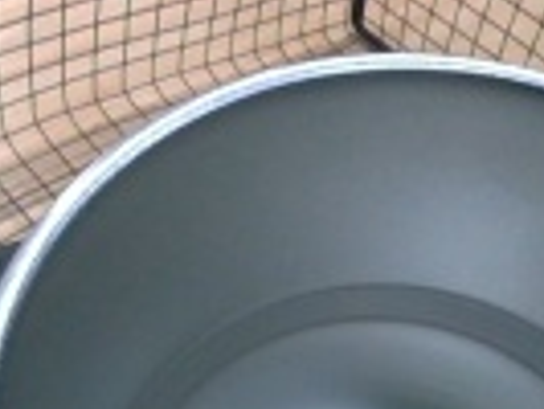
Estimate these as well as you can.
closer to camera (the spot at (292, 38) vs the spot at (316, 153)): The spot at (316, 153)
front-most of the spot at (79, 120), the spot at (484, 292): The spot at (484, 292)
the spot at (472, 251) depth value: 9.2 cm
camera-to-spot at (476, 276) distance: 9.3 cm
the spot at (464, 226) depth (from camera): 9.1 cm
line length the spot at (292, 38) to the spot at (79, 120): 11.1 cm
